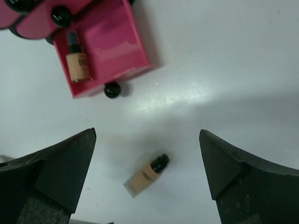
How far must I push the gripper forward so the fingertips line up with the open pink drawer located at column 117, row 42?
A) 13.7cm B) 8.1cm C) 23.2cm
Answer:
C)
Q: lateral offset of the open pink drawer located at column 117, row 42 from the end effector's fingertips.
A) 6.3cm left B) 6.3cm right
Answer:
A)
